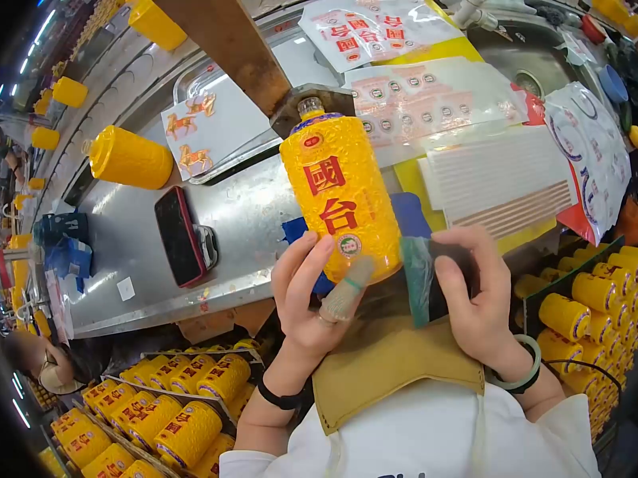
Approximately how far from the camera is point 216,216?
37.7 cm

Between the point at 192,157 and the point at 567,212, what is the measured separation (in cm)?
65.1

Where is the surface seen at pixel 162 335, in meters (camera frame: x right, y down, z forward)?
(-0.756, 0.464, 0.936)

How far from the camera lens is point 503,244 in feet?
0.953

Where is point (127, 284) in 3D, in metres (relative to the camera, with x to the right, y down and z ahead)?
(-0.453, 0.110, 0.440)

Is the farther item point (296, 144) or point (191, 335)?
point (191, 335)

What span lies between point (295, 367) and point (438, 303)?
187 mm

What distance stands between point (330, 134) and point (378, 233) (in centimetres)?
9.4

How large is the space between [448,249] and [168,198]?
436 mm

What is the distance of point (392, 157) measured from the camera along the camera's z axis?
0.975ft

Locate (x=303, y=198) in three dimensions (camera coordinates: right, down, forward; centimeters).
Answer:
(-1.5, -3.7, 22.2)

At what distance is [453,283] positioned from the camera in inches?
7.12

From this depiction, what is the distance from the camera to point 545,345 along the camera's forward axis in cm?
35.7

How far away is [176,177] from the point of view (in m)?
0.395

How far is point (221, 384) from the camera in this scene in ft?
1.494

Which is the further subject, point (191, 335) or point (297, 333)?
point (191, 335)

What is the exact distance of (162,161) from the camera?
35.9 centimetres

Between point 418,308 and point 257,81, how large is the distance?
258 mm

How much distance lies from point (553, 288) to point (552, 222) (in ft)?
1.025

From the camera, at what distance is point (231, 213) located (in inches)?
14.53
